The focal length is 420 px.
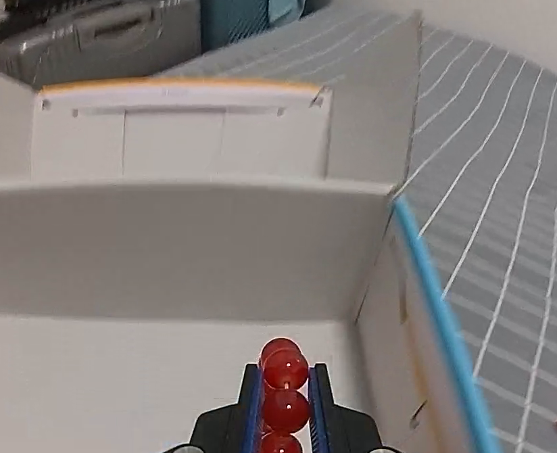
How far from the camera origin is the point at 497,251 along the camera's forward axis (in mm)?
399

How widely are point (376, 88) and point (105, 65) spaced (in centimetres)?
58.5

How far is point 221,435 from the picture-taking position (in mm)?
79

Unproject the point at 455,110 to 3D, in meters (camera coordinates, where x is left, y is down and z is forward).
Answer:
(-0.326, -0.224, 0.711)

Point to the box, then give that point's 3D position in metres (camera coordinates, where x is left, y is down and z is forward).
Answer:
(157, 235), at (0.072, 0.004, 0.242)

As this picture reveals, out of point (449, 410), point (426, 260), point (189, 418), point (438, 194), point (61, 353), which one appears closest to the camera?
point (449, 410)

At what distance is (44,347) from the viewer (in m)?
0.264

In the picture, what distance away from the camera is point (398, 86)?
250 millimetres

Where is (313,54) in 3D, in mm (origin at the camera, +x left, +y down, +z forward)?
(-71, -370, 838)

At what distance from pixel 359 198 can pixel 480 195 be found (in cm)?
33.7

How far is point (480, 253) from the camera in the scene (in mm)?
393

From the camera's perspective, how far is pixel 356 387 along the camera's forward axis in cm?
26.1

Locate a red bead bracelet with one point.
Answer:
(282, 431)

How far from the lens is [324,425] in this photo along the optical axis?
0.086 meters

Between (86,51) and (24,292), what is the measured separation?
1.773 feet

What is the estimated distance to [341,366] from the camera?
274 millimetres

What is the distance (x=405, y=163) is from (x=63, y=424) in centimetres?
26.8

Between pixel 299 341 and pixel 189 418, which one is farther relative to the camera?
pixel 299 341

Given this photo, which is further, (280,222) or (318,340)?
(318,340)
